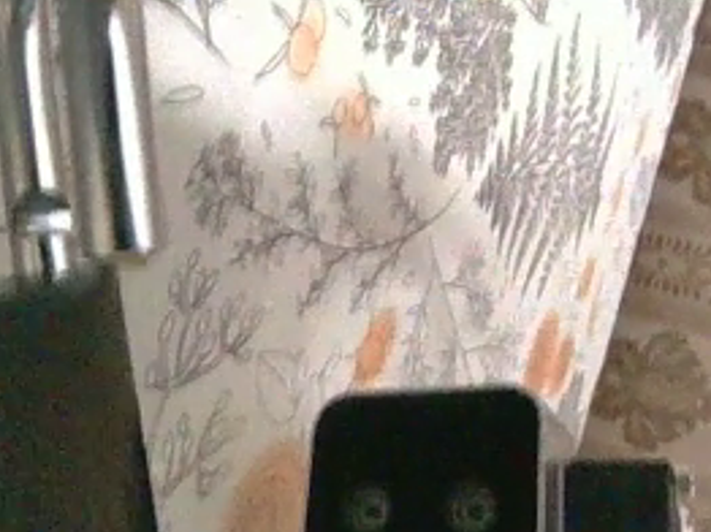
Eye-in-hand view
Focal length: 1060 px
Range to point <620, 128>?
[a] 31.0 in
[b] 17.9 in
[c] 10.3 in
[b]
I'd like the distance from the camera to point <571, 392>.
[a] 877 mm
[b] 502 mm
[b]
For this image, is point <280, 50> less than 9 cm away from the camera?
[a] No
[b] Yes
[a]
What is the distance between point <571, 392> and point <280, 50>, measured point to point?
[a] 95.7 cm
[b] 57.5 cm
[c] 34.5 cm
[c]
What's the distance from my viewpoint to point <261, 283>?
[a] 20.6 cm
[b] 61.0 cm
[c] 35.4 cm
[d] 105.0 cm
[a]
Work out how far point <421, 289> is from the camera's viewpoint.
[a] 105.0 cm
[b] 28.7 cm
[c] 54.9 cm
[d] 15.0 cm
[b]
